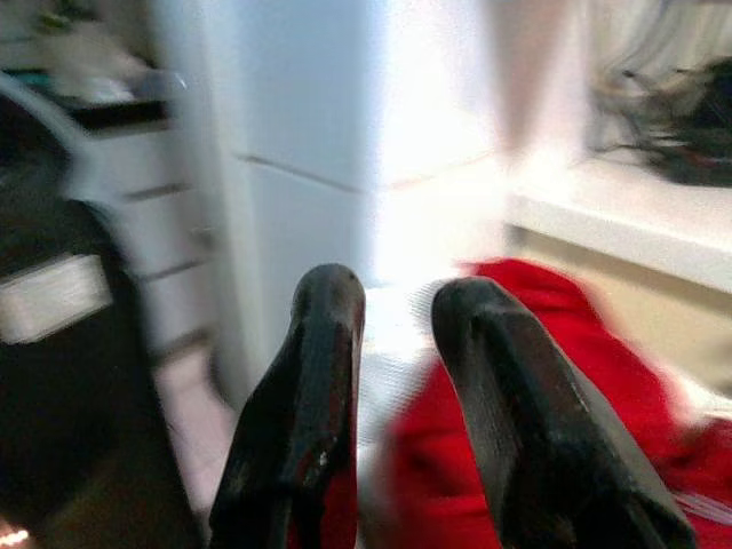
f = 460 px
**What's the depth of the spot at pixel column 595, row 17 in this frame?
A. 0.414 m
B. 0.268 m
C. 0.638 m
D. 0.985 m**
A

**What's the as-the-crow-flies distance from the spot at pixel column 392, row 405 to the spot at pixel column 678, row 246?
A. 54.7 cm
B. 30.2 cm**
B

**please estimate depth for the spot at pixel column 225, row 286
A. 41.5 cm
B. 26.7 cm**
A

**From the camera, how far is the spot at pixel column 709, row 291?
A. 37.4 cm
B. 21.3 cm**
A

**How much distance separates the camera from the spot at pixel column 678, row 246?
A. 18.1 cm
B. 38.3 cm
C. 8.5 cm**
B

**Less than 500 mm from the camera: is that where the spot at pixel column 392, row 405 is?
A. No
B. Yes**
B

